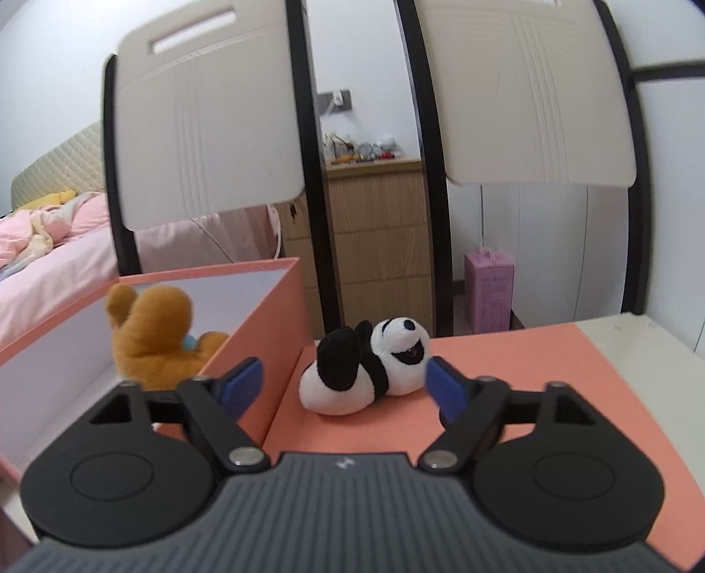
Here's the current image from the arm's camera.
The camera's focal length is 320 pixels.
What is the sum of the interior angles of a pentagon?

The interior angles of a pentagon add up to 540 degrees.

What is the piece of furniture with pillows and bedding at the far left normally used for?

Sleeping and resting

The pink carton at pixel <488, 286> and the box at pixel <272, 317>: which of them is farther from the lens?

The pink carton

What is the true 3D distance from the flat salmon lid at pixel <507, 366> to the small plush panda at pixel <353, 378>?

148 mm

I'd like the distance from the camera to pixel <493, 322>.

1027 mm

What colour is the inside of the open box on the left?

White or pale grey

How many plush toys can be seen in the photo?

There are two plush toys.

